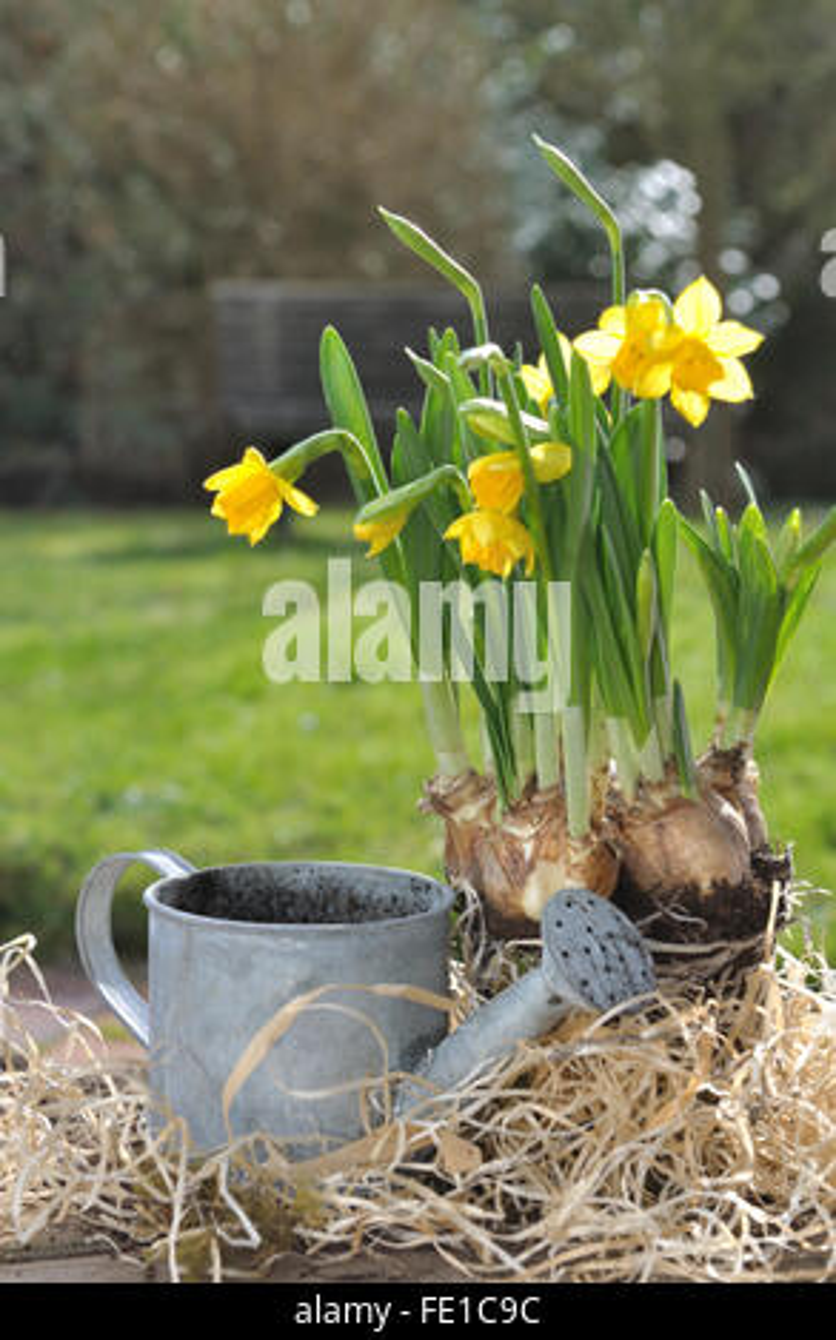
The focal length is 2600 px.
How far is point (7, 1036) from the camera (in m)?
0.92
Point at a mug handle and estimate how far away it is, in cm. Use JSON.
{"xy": [104, 936], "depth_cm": 90.7}
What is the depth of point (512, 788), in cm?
88.2
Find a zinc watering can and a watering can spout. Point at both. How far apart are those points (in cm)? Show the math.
Zinc watering can: at (329, 993), depth ~ 81.0 cm
Watering can spout: at (546, 990), depth ~ 80.3 cm
Gap across the image ~ 6.7 cm
Depth gap = 81.0 - 80.3 = 0.7 cm
Total distance = sqrt(gap across the image**2 + depth gap**2) = sqrt(6.7**2 + 0.7**2) = 6.7 cm
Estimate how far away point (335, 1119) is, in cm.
82.1
